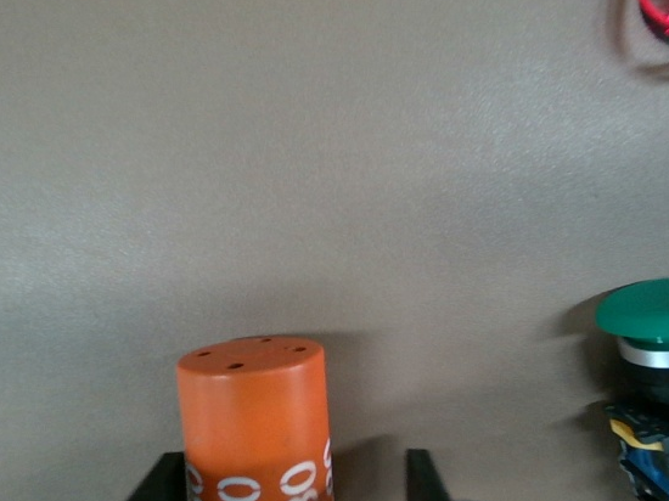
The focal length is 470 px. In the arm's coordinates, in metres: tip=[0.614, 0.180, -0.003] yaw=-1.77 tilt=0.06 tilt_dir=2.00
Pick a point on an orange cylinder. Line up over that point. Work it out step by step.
Orange cylinder: pixel (256, 449)
Where the gripper would land: (297, 469)
Offset right in the picture ≈ -0.007 m
Offset up in the picture ≈ 0.024 m
Picture right, in the arm's axes = (cos(yaw), sin(yaw)) = (cos(-1.77), sin(-1.77)) = (-0.198, -0.980)
Picture up, in the arm's axes = (-sin(yaw), cos(yaw)) = (0.980, -0.198)
Move = offset right · picture right + offset up · picture up = -0.007 · (-0.198, -0.980) + 0.024 · (0.980, -0.198) = (0.025, 0.002) m
New position = tip + move = (0.614, 0.180) + (0.025, 0.002) = (0.639, 0.182) m
Distance to move = √(0.025² + 0.002²) = 0.025 m
Lined up before the move (within 0.02 m)? 0.025 ≥ 0.02, so no
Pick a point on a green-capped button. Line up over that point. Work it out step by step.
Green-capped button: pixel (662, 390)
Where the gripper would land: (297, 469)
Offset right in the picture ≈ 0.115 m
Offset up in the picture ≈ 0.030 m
Picture right, in the arm's axes = (cos(yaw), sin(yaw)) = (cos(-1.77), sin(-1.77)) = (-0.198, -0.980)
Picture up, in the arm's axes = (-sin(yaw), cos(yaw)) = (0.980, -0.198)
Move = offset right · picture right + offset up · picture up = 0.115 · (-0.198, -0.980) + 0.030 · (0.980, -0.198) = (0.007, -0.119) m
New position = tip + move = (0.614, 0.180) + (0.007, -0.119) = (0.621, 0.061) m
Distance to move = √(0.007² + (-0.119)²) = 0.119 m
Lined up before the move (within 0.02 m)? 0.119 ≥ 0.02, so no
